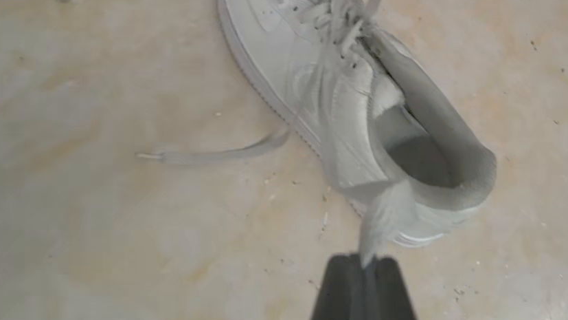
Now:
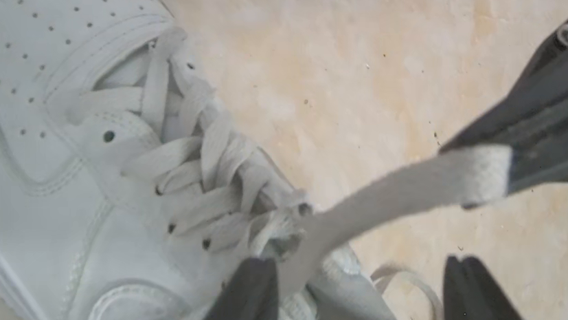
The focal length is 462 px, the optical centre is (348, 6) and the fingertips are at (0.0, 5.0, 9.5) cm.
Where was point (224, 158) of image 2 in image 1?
[341, 7]
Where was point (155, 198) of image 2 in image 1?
[314, 30]
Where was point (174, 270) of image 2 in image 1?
[322, 57]
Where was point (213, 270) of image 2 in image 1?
[336, 51]
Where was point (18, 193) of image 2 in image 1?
[263, 38]
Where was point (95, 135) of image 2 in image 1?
[290, 8]
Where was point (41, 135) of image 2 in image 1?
[270, 13]
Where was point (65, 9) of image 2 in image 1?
out of view
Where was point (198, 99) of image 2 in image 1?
out of view
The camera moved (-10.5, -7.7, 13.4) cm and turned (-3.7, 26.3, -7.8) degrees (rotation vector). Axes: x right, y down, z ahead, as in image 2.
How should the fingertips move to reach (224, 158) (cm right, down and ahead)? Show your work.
In image 1: (341, 7)
Lens distortion: small
With the camera's turn undone = (341, 7) rotated by (3.7, -26.3, 7.8) degrees = (113, -42)
Shift in y = -42 − 158 = -200 px
Pixels from centre = -42 − 6 = -48 px
Depth = (focal length × move down − pixels from centre × move ahead) ÷ shift = (462 × (-7.7) − (-48) × 13.4) ÷ (-200) = (-3557.4 − (-643.2)) ÷ (-200) = -2914.2 ÷ (-200) = 14.6 cm
Right of the camera ≈ -3.9 cm
Down from the camera ≈ 4.5 cm
Offset = (right, down, depth) − fingertips = (-3.9, 4.5, 14.6) − (0.0, 5.0, 9.5) = (-3.9, -0.5, 5.1) cm
Between the fingers? no
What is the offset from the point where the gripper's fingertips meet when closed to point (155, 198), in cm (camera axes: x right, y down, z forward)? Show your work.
In image 1: (314, 30)
Lens distortion: small
With the camera's turn undone = (314, 30) rotated by (3.7, -26.3, 7.8) degrees = (75, -21)
Shift in y = -21 − 198 = -219 px
Pixels from centre = -21 − 6 = -27 px
Depth = (focal length × move down − pixels from centre × move ahead) ÷ shift = (462 × (-7.7) − (-27) × 13.4) ÷ (-219) = (-3557.4 − (-361.8)) ÷ (-219) = -3195.6 ÷ (-219) = 14.6 cm
Right of the camera ≈ -6.1 cm
Down from the camera ≈ 5.7 cm
Offset = (right, down, depth) − fingertips = (-6.1, 5.7, 14.6) − (0.0, 5.0, 9.5) = (-6.1, 0.7, 5.1) cm
Between the fingers? no
